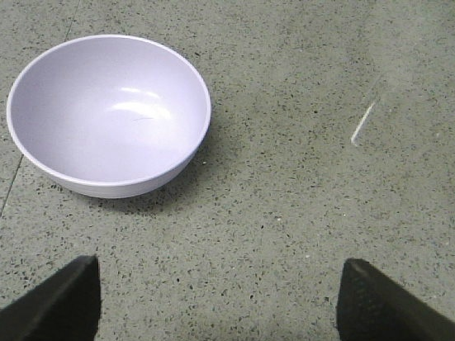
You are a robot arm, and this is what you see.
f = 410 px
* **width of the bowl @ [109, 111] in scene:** 12.9 cm
